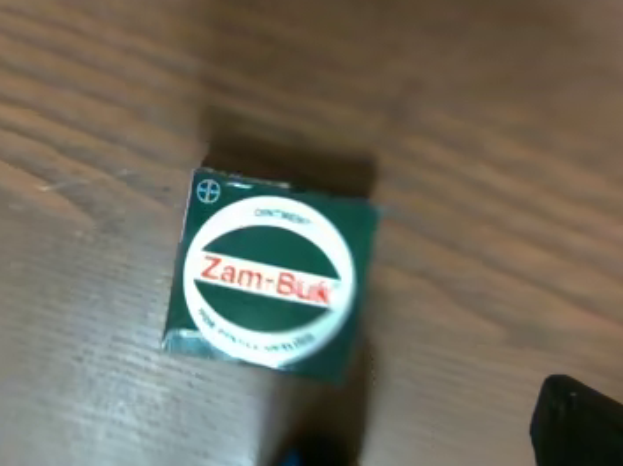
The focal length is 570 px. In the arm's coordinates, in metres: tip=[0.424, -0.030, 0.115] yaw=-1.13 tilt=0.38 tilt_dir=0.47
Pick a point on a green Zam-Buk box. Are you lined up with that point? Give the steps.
Green Zam-Buk box: pixel (270, 269)
Going straight down, the gripper lands at: (246, 289)
Error right in the image ~ 0.007 m
Error up in the image ~ 0.006 m
Image right, in the arm's axes = (cos(yaw), sin(yaw)) = (cos(-1.13), sin(-1.13)) = (0.427, -0.904)
Image up, in the arm's axes = (-sin(yaw), cos(yaw)) = (0.904, 0.427)
Move = error right * image right + error up * image up = 0.007 * (0.427, -0.904) + 0.006 * (0.904, 0.427) = (0.008, -0.004) m
Target = tip + move = (0.424, -0.030) + (0.008, -0.004) = (0.432, -0.034) m
Length of the move = sqrt(0.008**2 + (-0.004)**2) = 0.009 m
Lined up (within 0.02 m)? 0.009 < 0.02, so yes
